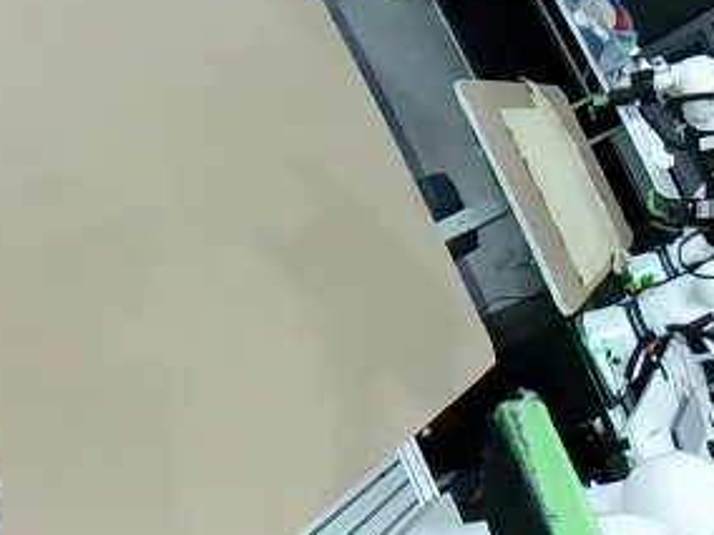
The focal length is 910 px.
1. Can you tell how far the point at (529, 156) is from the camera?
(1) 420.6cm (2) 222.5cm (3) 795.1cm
(2) 222.5cm
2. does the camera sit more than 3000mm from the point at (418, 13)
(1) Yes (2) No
(1) Yes
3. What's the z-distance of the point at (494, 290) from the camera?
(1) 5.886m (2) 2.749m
(2) 2.749m
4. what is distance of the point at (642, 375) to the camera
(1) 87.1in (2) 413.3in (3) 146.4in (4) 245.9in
(1) 87.1in
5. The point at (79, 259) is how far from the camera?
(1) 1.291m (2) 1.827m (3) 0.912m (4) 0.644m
(4) 0.644m
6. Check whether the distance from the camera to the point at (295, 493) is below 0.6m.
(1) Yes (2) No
(2) No
